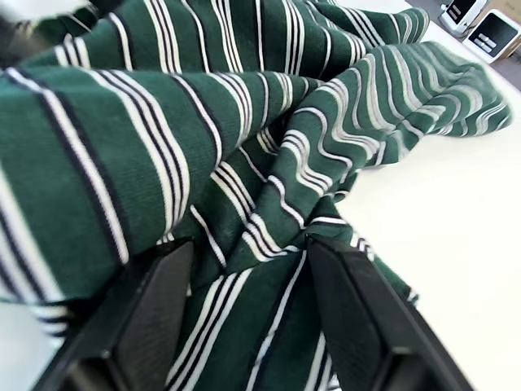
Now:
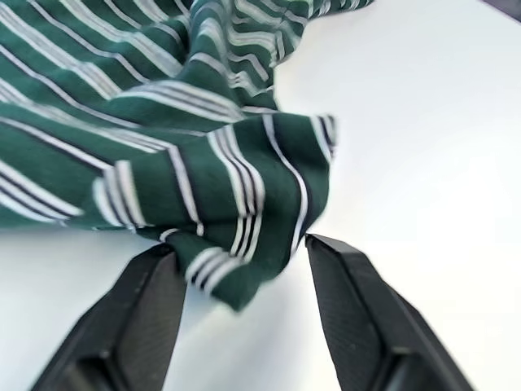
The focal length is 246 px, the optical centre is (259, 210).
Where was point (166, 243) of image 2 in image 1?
on the gripper
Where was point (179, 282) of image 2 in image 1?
on the gripper
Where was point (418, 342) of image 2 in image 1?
on the gripper
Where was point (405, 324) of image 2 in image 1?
on the gripper
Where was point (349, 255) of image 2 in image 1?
on the gripper
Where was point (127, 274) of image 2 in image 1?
on the gripper
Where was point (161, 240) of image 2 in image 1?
on the gripper
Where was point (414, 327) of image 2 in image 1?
on the gripper
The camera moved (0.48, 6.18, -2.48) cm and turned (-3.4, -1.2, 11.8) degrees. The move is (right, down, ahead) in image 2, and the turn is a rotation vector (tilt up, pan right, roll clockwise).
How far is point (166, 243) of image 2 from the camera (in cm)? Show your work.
In image 1: it moves with the camera, so can't triangulate
Depth ≈ 8.3 cm
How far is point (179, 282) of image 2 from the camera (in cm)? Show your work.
In image 1: it moves with the camera, so can't triangulate
Depth ≈ 8.0 cm
